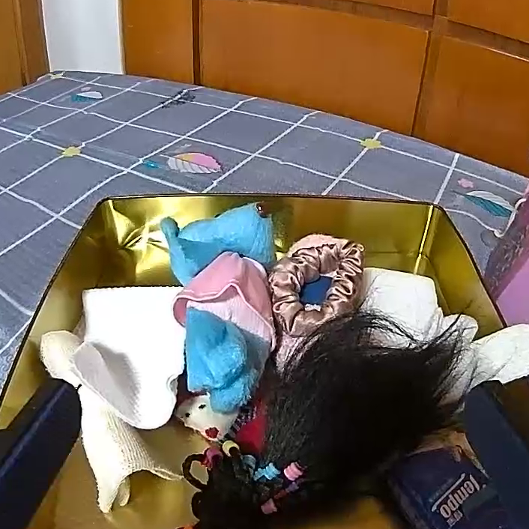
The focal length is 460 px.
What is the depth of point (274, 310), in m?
0.255
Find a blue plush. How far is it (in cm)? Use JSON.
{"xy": [244, 232], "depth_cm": 27.9}
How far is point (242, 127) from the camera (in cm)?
58.5
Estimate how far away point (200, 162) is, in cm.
50.8
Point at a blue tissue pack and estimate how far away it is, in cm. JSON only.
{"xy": [452, 512], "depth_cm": 17.4}
